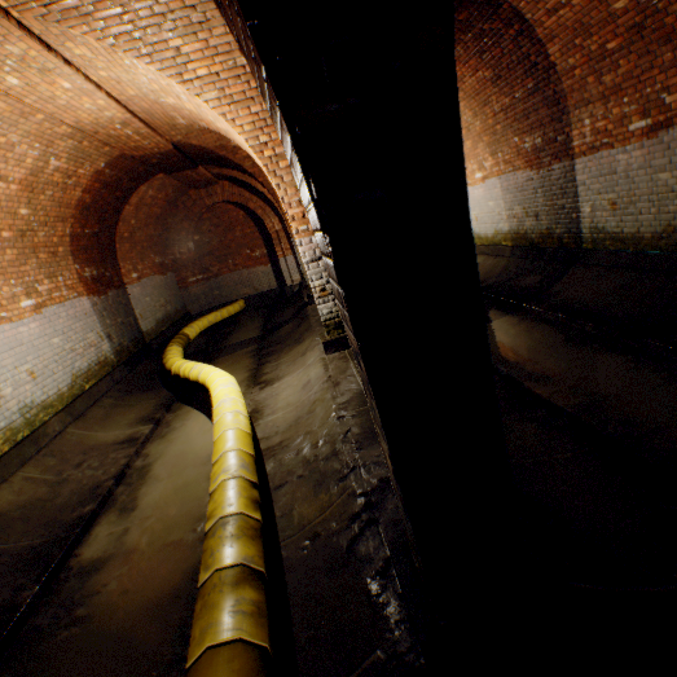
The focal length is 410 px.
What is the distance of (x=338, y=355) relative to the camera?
6.37 m

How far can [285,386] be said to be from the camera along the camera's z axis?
6.58 meters

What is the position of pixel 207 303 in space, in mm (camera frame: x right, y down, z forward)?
(-5094, -1360, 16163)

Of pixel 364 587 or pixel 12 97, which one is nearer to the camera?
pixel 364 587

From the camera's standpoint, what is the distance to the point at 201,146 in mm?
9008

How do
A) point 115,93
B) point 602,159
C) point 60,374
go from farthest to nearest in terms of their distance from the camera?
point 60,374
point 602,159
point 115,93

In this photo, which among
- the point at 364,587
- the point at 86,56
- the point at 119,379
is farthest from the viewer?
the point at 119,379

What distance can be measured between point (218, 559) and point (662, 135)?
7055 millimetres

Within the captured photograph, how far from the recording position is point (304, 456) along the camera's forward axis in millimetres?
4230

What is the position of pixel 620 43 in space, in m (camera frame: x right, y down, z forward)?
(3.69, -3.86, 5.40)

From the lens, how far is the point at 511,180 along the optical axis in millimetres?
9172

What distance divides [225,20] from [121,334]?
9.64 metres

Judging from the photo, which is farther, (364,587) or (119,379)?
(119,379)

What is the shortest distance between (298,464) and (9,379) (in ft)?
15.7

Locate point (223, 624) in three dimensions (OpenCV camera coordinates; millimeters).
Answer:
(-558, 1387, 2012)

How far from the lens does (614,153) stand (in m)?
6.28

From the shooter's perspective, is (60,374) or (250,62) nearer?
(250,62)

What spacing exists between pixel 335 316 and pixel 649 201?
4842 mm

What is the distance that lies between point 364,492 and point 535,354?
368cm

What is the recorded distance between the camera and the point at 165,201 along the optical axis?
1339 cm

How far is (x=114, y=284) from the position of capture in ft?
33.6

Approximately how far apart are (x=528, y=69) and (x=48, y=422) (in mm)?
9662

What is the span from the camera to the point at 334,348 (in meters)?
6.50
